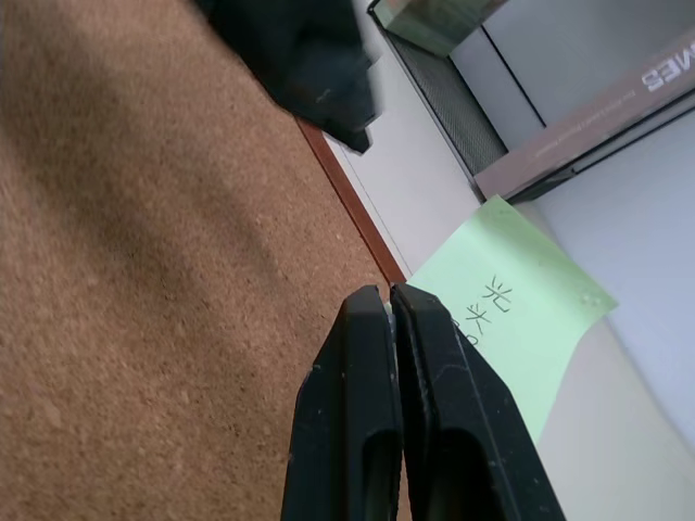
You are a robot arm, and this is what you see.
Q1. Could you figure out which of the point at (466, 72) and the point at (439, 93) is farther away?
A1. The point at (466, 72).

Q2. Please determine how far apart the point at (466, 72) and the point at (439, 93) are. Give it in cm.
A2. 16.5 cm.

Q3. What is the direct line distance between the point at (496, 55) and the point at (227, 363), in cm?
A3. 65.4 cm.

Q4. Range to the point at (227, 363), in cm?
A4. 17.1 cm.

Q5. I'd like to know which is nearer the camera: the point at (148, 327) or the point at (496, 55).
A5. The point at (148, 327).

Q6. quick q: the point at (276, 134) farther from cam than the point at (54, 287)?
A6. Yes.

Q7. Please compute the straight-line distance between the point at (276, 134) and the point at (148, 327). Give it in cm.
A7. 15.3 cm.

